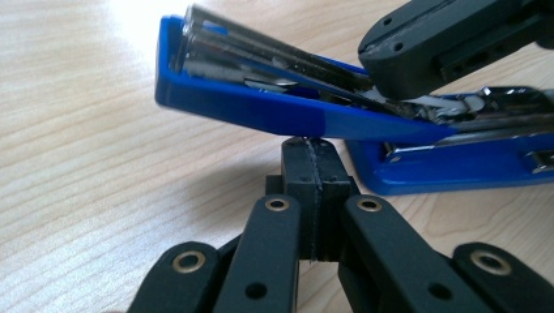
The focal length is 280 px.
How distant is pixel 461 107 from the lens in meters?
0.120

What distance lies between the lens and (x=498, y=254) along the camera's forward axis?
41mm

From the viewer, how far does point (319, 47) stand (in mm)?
179

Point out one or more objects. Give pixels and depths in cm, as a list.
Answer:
- table (446, 226): 12.6 cm

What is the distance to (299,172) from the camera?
65mm

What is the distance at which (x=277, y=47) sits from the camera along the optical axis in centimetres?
8.4

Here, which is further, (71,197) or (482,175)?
(482,175)

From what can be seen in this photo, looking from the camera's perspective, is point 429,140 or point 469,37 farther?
point 429,140

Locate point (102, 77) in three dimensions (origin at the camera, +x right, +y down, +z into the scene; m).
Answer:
(-0.085, -0.039, 0.137)

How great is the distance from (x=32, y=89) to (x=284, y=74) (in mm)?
120

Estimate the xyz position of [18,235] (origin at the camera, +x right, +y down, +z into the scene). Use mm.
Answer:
(-88, 27, 96)

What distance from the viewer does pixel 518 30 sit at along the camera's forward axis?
0.070 m

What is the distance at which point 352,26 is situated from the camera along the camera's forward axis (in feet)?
0.649

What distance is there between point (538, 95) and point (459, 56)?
9.7 centimetres

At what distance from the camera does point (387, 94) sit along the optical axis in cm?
9.2

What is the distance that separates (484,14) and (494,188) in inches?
4.19

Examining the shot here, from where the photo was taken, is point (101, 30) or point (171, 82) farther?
point (101, 30)

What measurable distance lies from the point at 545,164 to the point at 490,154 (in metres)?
0.024
